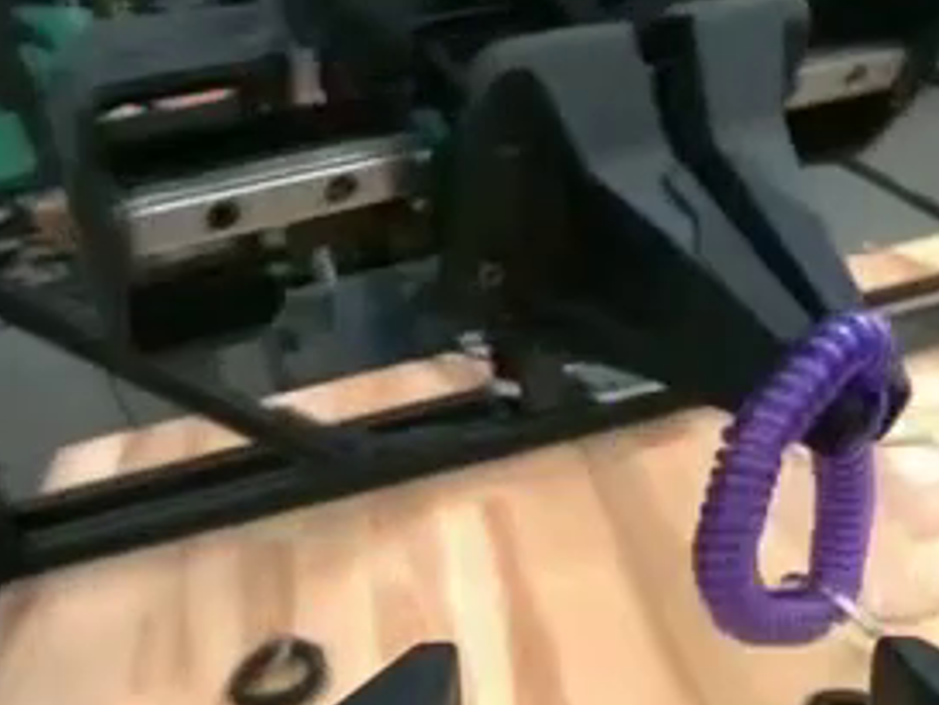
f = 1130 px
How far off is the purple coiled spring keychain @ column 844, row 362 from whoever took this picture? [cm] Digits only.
16.6
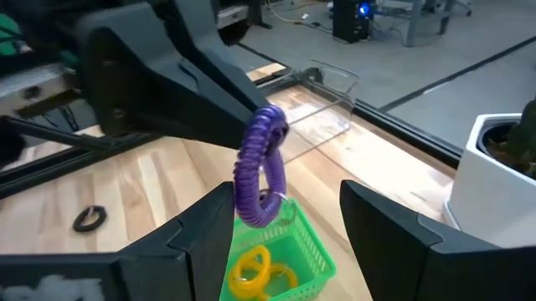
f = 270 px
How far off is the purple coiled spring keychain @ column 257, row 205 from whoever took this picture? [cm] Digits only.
10.6
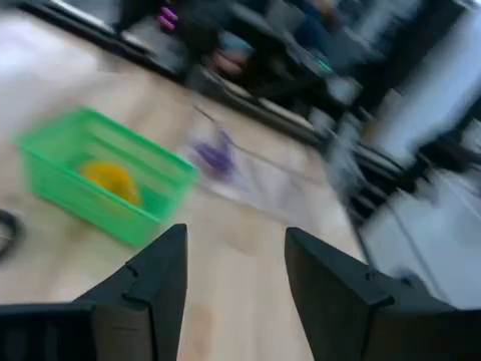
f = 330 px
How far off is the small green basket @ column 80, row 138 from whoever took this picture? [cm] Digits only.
39.1
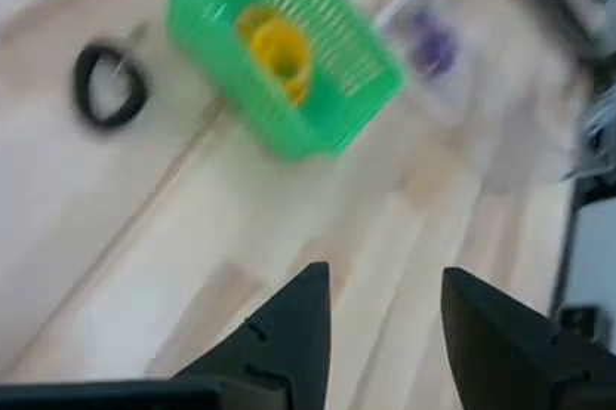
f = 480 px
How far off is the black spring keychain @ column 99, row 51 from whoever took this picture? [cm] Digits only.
29.0
